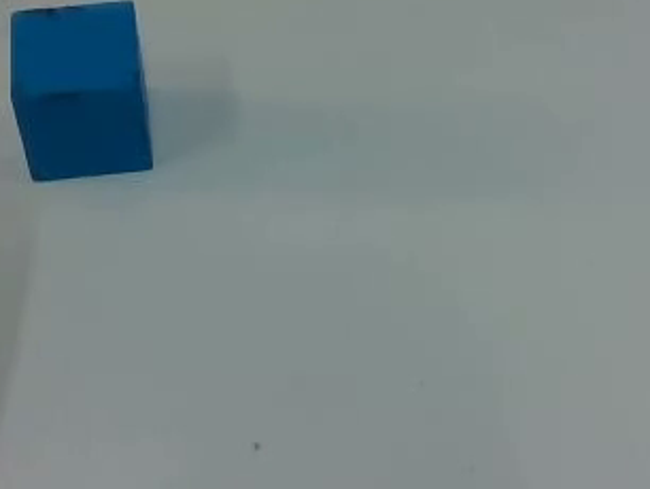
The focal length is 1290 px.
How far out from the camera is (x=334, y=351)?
18.47 inches

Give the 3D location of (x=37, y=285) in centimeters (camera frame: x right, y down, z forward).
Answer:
(-11.0, 1.6, 49.0)

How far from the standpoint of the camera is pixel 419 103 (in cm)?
55.2

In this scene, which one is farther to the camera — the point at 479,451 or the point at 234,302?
the point at 234,302

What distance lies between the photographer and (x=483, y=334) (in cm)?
47.4

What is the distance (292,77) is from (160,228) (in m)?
0.100

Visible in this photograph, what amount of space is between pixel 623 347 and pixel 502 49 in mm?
163

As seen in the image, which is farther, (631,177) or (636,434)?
(631,177)

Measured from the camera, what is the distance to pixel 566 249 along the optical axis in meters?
0.500

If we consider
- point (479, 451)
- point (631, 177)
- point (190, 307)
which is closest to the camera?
point (479, 451)

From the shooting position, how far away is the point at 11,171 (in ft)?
1.732

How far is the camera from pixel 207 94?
0.556 meters

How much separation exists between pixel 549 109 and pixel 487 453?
0.563 feet

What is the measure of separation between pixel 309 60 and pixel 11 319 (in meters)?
0.180

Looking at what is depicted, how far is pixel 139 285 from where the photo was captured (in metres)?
0.490

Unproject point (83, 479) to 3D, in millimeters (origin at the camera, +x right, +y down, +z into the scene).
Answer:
(-81, 79, 436)

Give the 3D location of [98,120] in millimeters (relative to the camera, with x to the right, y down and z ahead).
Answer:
(-88, -49, 502)

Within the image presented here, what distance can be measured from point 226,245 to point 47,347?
0.261 feet

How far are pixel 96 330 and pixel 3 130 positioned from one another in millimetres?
116

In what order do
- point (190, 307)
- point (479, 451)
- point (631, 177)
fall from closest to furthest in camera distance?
point (479, 451) < point (190, 307) < point (631, 177)

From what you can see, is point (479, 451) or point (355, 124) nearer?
point (479, 451)

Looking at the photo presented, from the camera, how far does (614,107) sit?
550 mm

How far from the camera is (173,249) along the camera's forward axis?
50.1 centimetres
